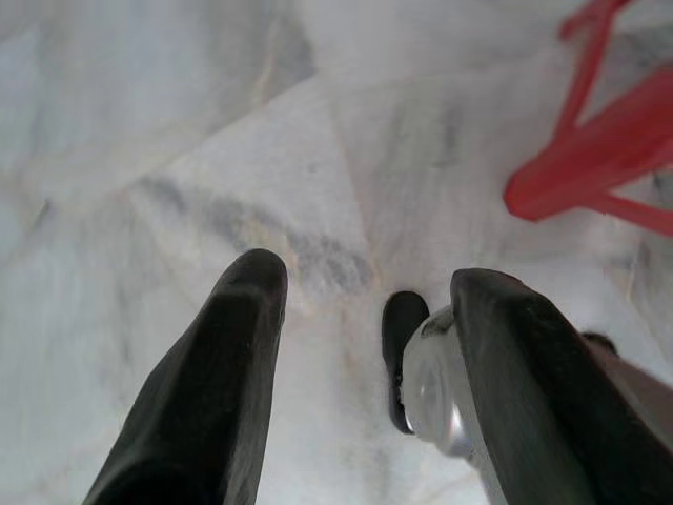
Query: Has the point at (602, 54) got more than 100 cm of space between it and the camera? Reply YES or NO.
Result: NO
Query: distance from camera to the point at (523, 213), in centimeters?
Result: 61.8 cm
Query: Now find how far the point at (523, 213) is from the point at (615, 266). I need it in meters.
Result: 0.163 m
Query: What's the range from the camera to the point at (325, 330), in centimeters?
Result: 63.1 cm
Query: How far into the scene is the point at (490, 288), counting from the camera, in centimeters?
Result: 8.4 cm
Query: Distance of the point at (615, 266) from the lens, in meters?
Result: 0.630 m
